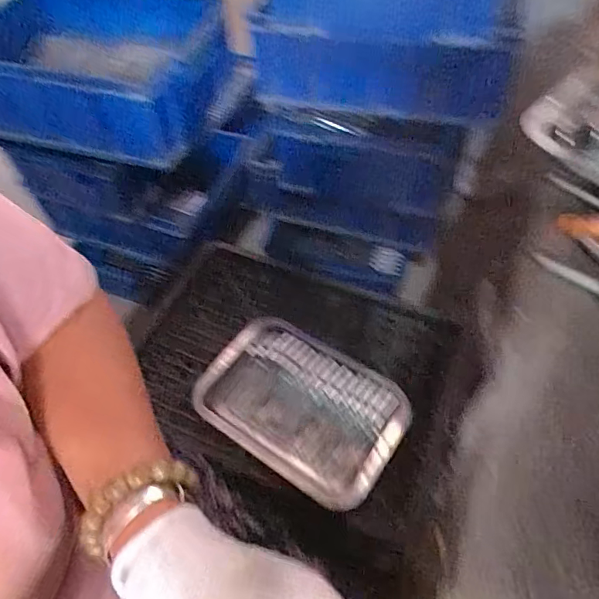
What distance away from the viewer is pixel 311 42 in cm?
70.8

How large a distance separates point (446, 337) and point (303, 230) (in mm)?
461

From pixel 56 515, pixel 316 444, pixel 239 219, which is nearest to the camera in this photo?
pixel 56 515

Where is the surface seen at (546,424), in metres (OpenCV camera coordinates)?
(0.157, 0.079, 0.307)

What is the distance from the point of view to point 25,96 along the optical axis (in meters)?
0.74

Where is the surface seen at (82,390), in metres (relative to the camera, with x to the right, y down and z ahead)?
(-0.135, 0.057, 0.296)

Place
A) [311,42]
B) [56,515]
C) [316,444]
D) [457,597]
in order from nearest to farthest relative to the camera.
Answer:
[457,597]
[56,515]
[316,444]
[311,42]

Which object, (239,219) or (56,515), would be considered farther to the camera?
(239,219)

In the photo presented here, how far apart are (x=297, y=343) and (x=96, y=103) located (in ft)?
1.55

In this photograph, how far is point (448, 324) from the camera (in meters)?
0.72

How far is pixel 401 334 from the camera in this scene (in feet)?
2.41

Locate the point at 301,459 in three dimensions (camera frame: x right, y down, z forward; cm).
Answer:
(0.2, 20.8, 62.7)

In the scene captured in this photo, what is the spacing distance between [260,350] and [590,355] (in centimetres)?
45.1

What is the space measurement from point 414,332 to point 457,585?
49.2 cm

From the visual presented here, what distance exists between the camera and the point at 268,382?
68.7cm

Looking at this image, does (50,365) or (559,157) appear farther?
(559,157)

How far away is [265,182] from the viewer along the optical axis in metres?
1.00

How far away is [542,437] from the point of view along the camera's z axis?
0.30 metres

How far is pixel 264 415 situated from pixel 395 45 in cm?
55.4

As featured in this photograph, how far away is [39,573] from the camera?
0.27m

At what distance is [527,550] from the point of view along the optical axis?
0.27 metres

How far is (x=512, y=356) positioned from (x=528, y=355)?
0.037 ft

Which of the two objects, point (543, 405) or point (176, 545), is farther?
point (543, 405)
